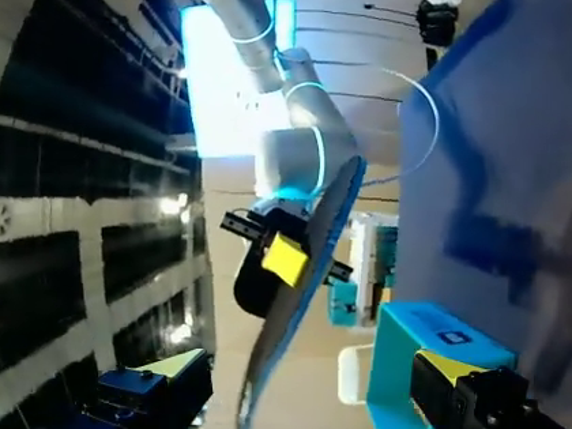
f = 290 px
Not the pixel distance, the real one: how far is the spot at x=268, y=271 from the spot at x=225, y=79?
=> Looks like 160.4 centimeters.
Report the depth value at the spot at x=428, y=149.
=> Its depth is about 72.0 centimeters.
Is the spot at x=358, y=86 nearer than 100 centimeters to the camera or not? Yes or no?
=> No
